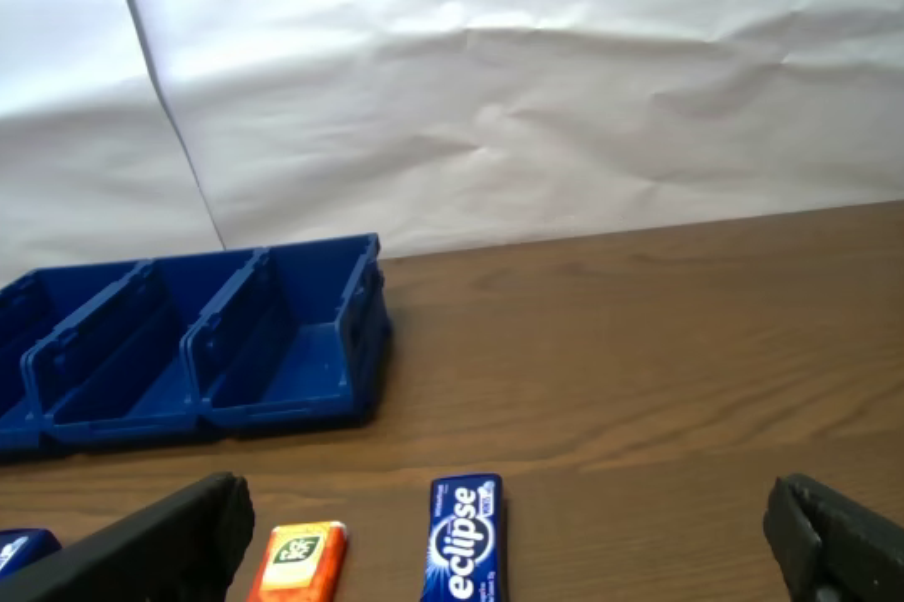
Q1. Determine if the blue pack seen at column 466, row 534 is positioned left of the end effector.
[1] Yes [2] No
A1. 1

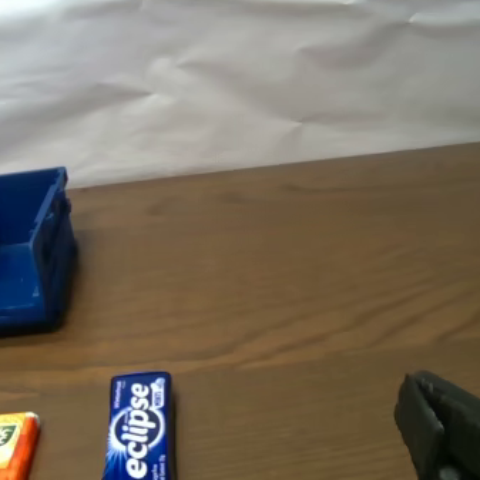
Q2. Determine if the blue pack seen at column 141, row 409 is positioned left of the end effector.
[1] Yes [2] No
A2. 1

